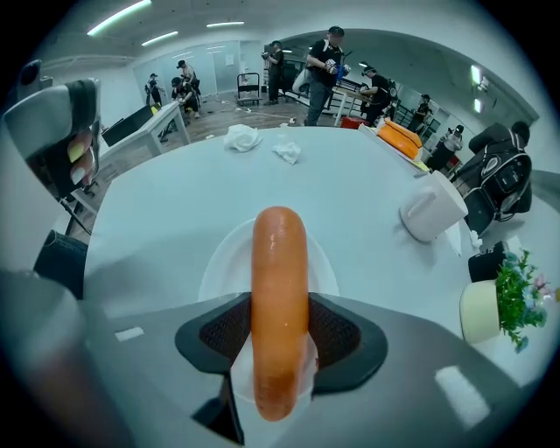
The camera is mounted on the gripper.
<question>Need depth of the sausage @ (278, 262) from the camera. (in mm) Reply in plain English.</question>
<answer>Measured from the camera, the sausage @ (278, 262) is 87 mm away.</answer>
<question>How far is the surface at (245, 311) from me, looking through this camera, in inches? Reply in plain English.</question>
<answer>Seen from the camera, the surface at (245, 311) lies at a depth of 3.3 in.</answer>
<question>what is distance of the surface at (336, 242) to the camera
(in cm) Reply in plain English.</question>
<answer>The surface at (336, 242) is at a depth of 14.7 cm.</answer>
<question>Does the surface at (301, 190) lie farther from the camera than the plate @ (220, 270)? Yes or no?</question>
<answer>yes</answer>
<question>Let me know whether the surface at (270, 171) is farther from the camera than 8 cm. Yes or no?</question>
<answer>yes</answer>
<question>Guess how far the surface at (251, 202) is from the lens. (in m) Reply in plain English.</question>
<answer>Measured from the camera, the surface at (251, 202) is 0.167 m away.</answer>
